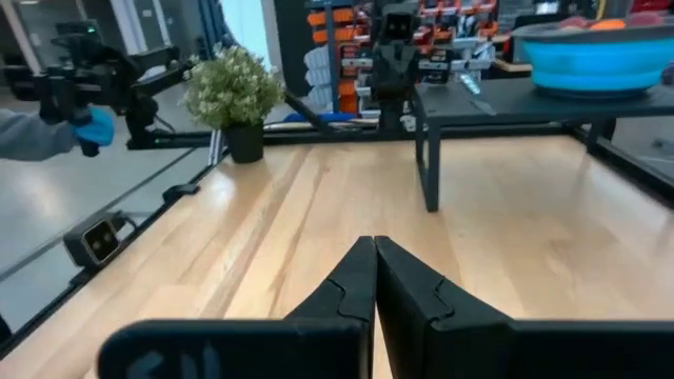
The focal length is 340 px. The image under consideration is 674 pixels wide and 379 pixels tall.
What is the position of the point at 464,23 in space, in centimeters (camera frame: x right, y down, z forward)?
(78.5, -103.7, 209.1)

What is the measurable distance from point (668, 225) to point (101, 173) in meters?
3.724

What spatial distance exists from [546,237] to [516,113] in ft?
0.498

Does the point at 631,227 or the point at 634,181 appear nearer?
the point at 631,227

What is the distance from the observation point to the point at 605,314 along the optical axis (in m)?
0.295

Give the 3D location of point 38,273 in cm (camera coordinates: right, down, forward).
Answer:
(-160.2, 44.0, 179.2)

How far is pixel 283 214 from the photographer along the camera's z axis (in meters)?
0.498

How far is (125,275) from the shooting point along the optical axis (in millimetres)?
395

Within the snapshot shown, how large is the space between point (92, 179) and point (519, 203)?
348.7 centimetres

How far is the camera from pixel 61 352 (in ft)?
0.988

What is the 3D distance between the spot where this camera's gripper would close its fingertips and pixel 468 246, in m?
0.323

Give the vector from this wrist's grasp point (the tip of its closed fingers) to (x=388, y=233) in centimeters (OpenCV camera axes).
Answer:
(5.3, 3.6, 32.4)

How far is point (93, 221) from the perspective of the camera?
408 mm

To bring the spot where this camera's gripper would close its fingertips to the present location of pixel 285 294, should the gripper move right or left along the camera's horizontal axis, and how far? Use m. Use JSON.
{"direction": "left", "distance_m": 0.065}

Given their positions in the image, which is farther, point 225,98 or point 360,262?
point 225,98

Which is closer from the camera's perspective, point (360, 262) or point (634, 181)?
point (360, 262)

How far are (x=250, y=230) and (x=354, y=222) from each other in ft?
0.471

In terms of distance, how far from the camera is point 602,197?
474mm

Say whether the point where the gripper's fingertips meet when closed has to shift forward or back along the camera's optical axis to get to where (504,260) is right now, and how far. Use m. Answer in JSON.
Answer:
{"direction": "forward", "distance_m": 0.260}

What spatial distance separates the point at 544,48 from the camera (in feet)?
1.381

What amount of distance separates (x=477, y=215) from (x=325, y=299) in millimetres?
435

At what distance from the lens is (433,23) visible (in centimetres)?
213.1

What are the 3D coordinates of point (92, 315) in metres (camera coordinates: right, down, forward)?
(-0.250, 0.126, 0.340)

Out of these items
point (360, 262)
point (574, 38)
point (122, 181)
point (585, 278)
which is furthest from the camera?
point (122, 181)

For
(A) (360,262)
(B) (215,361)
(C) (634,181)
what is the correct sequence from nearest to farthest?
(B) (215,361)
(A) (360,262)
(C) (634,181)

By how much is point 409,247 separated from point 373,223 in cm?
6.9

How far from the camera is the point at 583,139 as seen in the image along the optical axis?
65.4cm
